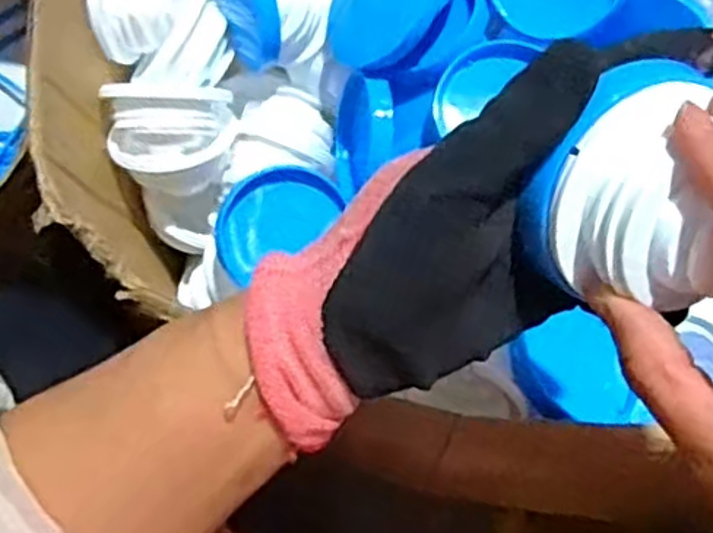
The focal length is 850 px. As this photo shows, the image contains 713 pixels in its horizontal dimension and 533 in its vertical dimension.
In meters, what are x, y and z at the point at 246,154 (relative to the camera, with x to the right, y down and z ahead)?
(-0.067, -0.070, 0.527)

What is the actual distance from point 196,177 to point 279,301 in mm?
275

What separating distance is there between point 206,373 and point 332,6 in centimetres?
30.7

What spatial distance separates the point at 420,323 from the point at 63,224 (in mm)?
233

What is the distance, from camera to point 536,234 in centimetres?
25.7

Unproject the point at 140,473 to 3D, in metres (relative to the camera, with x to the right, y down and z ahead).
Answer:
(-0.067, 0.064, 0.284)

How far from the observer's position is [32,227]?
42.1 centimetres

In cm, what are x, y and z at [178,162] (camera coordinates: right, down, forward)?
(-10.2, -6.1, 50.1)

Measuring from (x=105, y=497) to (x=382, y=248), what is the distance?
12.4cm

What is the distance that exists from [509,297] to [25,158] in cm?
25.7

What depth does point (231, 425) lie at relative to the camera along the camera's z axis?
27.9cm

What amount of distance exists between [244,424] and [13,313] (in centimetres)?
18.5

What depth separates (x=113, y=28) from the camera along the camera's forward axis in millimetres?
498

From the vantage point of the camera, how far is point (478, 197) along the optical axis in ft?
0.791

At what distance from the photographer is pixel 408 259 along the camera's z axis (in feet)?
0.797

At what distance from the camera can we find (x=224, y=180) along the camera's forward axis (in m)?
0.525

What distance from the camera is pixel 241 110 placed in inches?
21.33

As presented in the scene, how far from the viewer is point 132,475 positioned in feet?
0.933
